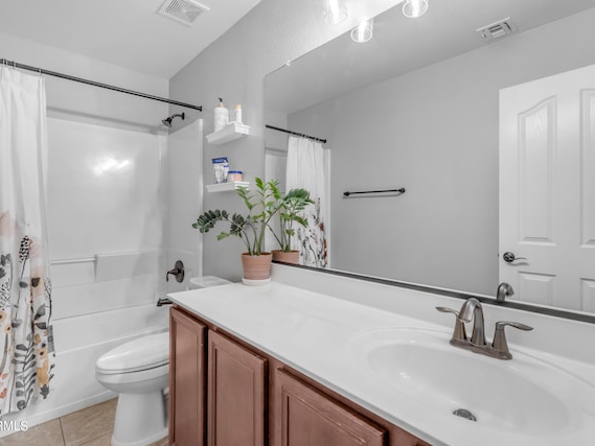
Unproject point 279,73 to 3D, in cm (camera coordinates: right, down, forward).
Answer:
(-10, -79, 164)

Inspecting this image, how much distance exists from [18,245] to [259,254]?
4.57 feet

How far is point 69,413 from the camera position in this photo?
1978 millimetres

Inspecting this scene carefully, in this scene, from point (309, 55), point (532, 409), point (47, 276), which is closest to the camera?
point (532, 409)

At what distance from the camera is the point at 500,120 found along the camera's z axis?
95 cm

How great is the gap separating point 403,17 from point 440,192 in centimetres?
68

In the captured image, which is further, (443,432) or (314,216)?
(314,216)

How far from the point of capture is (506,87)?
94cm

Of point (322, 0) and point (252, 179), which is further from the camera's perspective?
point (252, 179)

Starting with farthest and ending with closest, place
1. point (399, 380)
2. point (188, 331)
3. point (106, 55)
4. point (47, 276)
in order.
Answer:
point (106, 55)
point (47, 276)
point (188, 331)
point (399, 380)

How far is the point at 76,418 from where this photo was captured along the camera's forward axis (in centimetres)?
193

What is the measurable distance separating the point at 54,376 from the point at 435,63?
2.72m

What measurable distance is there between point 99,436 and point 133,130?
216 cm

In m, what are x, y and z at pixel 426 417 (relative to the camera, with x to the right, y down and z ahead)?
(0.23, 0.35, 0.57)

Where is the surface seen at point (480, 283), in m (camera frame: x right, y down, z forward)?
(0.58, 0.19, 1.00)

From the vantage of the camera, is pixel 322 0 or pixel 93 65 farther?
pixel 93 65

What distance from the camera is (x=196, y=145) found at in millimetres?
2284

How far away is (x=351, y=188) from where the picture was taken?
1353mm

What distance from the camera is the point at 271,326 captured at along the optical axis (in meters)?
1.04

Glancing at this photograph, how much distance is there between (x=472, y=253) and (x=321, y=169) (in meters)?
0.73

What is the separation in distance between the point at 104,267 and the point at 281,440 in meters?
2.11

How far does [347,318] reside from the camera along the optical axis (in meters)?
1.13

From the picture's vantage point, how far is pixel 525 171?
0.90m
